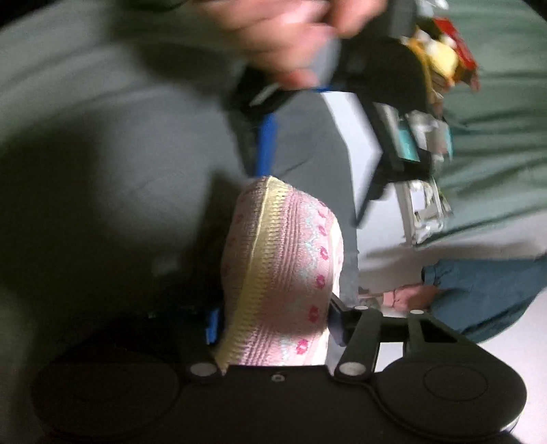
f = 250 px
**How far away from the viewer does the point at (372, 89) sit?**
It's 115 millimetres away.

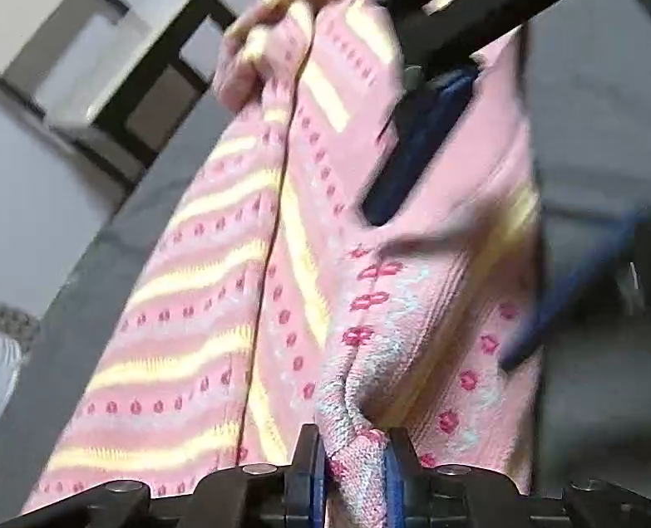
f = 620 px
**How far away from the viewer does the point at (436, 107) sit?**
It's 188 millimetres away.

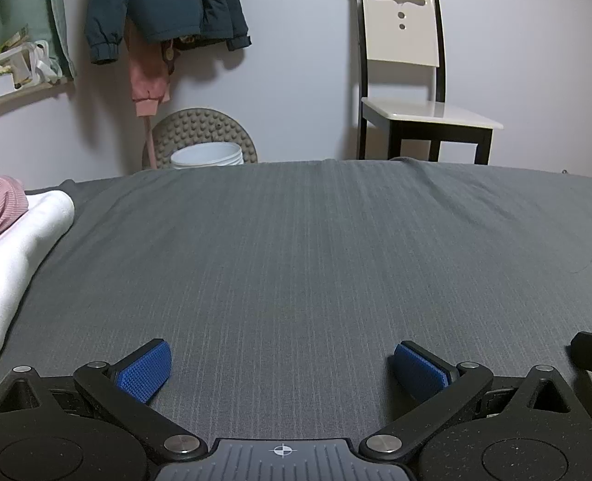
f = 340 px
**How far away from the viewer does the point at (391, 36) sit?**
It's 1241 millimetres away.

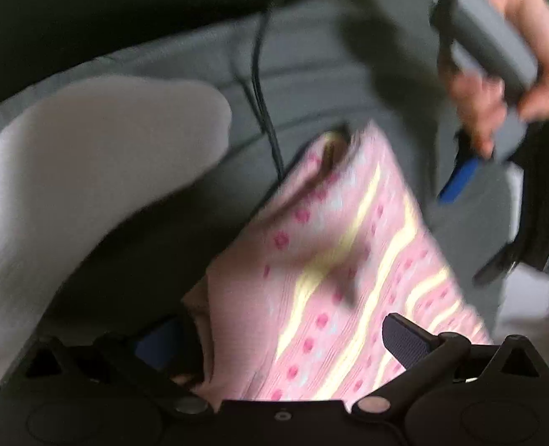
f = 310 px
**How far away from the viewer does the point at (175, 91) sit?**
It's 147 millimetres away.

